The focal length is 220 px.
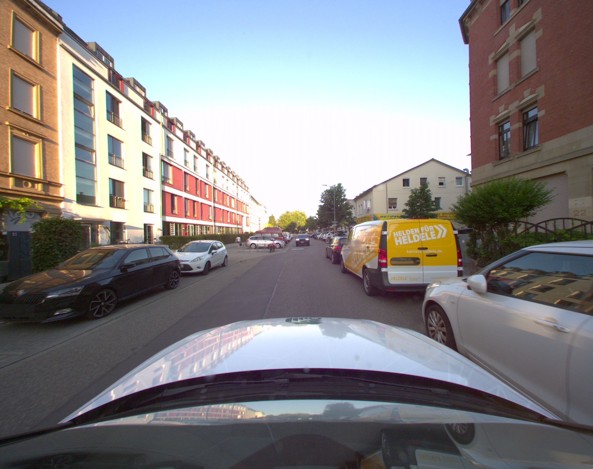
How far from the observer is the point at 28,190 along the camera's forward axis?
12.8m

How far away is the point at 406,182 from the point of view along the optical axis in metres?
34.0

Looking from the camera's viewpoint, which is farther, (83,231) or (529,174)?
(529,174)

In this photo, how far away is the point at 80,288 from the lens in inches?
172

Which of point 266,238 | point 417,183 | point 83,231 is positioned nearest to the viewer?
point 83,231

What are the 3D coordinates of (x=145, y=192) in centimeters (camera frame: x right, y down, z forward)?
(-1582, -408, 2262)

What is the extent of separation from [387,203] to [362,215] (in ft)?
21.8

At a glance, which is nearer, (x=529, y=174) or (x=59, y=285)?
(x=59, y=285)

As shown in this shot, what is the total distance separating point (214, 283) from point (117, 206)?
1750cm

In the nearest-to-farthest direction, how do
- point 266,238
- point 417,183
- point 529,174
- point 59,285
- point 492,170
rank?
point 59,285, point 529,174, point 492,170, point 266,238, point 417,183

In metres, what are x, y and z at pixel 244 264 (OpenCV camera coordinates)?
(-3.35, 1.81, 13.18)

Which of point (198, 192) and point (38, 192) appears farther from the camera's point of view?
point (198, 192)

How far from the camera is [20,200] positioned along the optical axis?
1236 cm

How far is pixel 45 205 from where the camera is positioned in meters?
13.7

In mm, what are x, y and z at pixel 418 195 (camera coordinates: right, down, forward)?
(14927, -4693, 28094)

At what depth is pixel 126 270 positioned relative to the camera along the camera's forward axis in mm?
5331

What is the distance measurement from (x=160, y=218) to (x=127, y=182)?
17.8ft

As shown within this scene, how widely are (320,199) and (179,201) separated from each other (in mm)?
20550

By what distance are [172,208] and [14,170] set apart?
50.4 feet

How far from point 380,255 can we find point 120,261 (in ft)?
20.3

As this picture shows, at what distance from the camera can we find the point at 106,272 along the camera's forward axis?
4934 millimetres

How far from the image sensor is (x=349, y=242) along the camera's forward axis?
308 inches

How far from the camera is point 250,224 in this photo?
68603 mm
